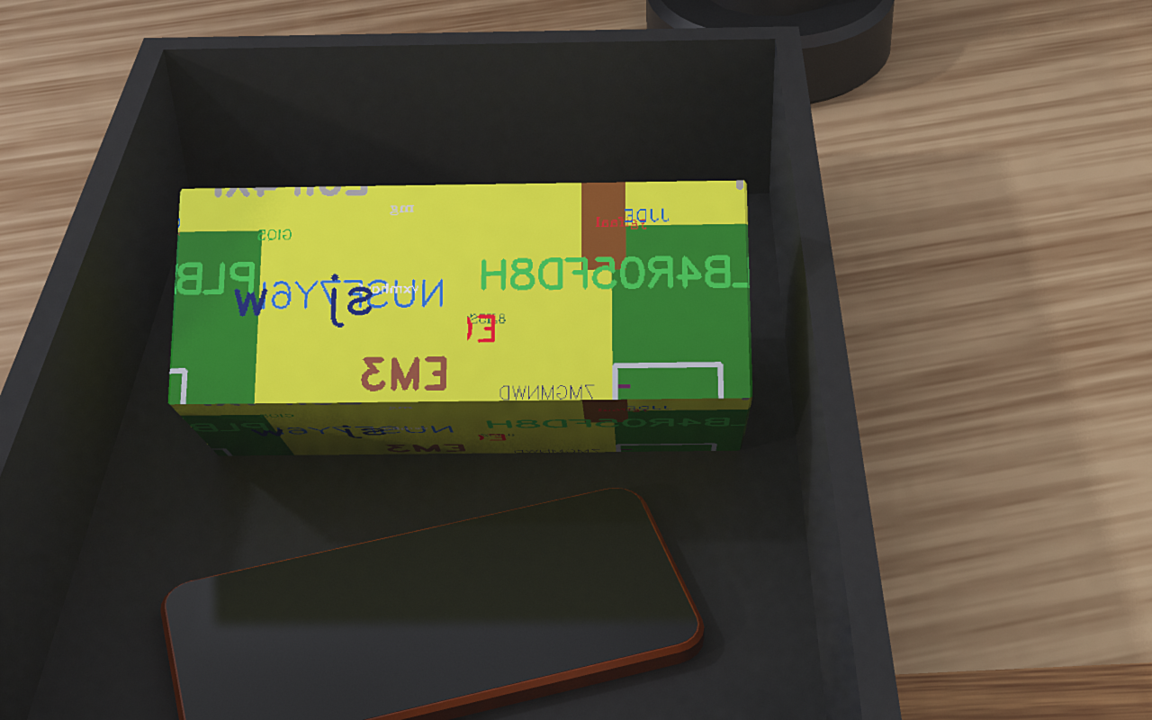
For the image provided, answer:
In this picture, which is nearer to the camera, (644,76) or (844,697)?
(844,697)

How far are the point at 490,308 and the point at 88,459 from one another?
151mm

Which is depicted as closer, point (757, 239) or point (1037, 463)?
point (1037, 463)

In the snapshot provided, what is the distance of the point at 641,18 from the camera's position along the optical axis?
918 millimetres

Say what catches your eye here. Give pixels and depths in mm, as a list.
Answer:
- phone (436, 618): 594 mm

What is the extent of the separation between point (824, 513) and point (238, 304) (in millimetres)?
197

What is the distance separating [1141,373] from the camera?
696mm

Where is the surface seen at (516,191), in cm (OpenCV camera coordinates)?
(-1.9, -5.5, 61.8)

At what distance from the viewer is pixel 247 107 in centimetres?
76.9

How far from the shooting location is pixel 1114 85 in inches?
33.69

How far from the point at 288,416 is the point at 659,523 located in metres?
0.127

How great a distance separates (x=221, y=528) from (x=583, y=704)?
0.477 feet

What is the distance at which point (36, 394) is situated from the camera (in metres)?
0.590

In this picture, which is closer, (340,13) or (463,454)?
(463,454)

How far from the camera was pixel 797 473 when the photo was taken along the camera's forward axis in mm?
654

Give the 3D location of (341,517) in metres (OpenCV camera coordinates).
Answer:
(-0.079, 0.053, 0.644)

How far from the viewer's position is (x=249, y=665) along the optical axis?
0.581 meters

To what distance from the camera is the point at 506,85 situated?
76.1cm
